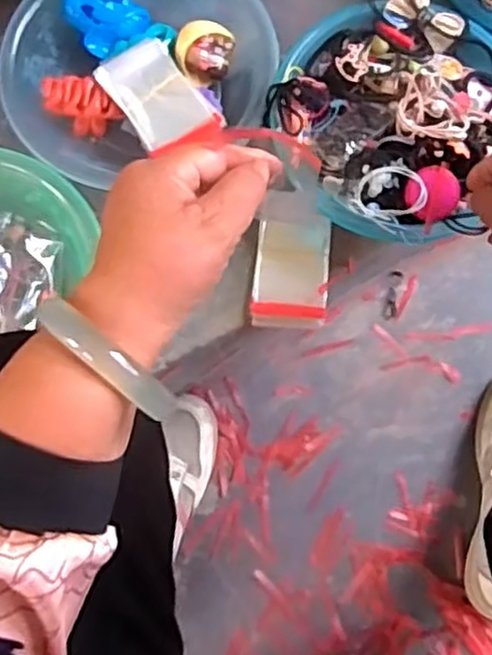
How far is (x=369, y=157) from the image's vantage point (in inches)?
21.57

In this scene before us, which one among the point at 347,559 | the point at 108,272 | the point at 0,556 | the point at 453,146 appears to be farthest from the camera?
the point at 347,559

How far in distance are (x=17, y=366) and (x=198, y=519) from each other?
1.691ft

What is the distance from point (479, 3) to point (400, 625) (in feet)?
2.08

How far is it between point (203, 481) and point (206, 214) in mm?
507

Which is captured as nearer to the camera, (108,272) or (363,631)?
(108,272)

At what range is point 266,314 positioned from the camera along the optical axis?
0.63 m

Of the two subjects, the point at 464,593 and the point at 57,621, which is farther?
the point at 464,593

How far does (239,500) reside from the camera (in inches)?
31.53

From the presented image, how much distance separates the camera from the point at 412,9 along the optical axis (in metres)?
0.58

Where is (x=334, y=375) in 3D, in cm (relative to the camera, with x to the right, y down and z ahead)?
(10.2, 5.2, 82.1)

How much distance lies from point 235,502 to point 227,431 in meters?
0.07

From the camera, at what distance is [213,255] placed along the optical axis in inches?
12.22

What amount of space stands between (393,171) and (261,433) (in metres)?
0.37

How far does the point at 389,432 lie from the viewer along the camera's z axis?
2.663 ft

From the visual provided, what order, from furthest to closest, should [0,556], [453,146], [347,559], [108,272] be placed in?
[347,559] > [453,146] > [108,272] > [0,556]

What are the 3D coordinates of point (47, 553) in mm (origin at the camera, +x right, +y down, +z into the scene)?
(-73, 82, 293)

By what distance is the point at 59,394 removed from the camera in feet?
1.02

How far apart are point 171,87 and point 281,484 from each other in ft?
1.43

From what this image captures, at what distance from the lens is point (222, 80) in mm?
675

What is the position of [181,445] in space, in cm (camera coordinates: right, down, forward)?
(-6.3, 11.4, 75.7)

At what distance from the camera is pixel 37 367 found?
0.32 meters
